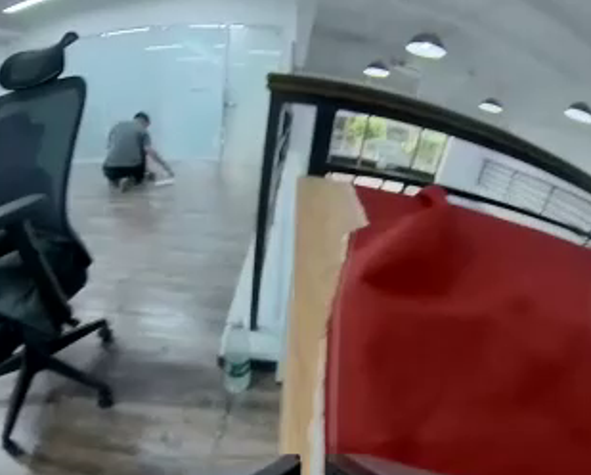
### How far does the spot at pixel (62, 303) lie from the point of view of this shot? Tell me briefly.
The depth is 0.63 m.

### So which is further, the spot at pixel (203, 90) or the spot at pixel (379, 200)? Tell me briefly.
The spot at pixel (203, 90) is deeper.

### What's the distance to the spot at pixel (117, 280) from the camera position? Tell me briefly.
Roughly 1.56 m.

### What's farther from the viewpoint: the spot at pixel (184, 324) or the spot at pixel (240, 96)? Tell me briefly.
The spot at pixel (240, 96).

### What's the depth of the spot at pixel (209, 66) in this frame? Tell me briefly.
The camera is 4.70 m from the spot at pixel (209, 66).

